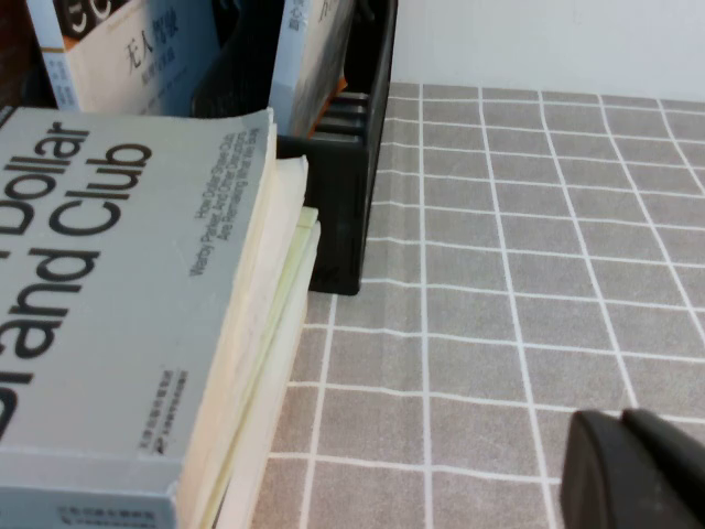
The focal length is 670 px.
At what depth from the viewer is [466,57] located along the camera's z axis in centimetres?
54.3

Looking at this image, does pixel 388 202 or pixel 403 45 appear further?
pixel 403 45

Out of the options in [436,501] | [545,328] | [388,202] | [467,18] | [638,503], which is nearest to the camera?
[638,503]

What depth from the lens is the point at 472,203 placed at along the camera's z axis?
432 millimetres

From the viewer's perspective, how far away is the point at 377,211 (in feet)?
1.377

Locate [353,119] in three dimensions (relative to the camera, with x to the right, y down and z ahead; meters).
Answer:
(0.002, -0.121, 0.506)

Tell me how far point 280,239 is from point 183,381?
99 mm

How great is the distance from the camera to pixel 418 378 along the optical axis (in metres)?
0.317

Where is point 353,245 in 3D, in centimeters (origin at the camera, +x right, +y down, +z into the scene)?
(0.1, -1.7, 33.6)

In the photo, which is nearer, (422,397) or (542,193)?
(422,397)

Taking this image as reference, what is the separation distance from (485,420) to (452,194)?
0.182m

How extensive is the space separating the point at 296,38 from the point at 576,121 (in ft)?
0.906

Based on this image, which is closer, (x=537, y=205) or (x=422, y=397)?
(x=422, y=397)

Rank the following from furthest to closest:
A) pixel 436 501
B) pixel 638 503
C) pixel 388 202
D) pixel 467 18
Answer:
pixel 467 18, pixel 388 202, pixel 436 501, pixel 638 503

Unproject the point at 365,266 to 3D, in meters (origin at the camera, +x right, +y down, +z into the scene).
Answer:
(0.009, -0.008, 0.378)

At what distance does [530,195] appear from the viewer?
443mm

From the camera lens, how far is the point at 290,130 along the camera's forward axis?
38.3 centimetres

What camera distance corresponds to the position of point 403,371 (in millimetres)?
320

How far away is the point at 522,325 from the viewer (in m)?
0.349

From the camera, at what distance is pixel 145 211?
0.753 feet

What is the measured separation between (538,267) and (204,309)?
9.53 inches

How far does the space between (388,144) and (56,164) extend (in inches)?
10.92

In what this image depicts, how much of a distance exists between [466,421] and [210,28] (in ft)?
1.114
